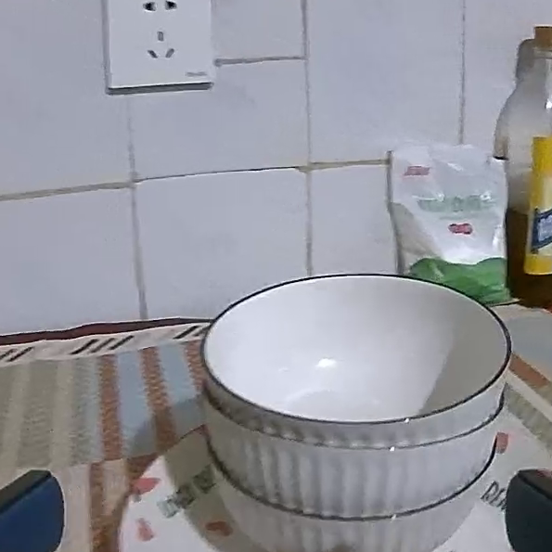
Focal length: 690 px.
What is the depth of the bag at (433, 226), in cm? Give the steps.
Physical size ≈ 10.2 cm
Edges: (394, 230), (502, 221)
Size in pixels = √((502 − 394)² + (230 − 221)²) = 108 px
Distance = focal length × physical size / size in pixels = 690 × 10.2 / 108 = 65.2 cm
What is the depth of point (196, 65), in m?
0.537
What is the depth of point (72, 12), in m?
0.501
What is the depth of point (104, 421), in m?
0.451
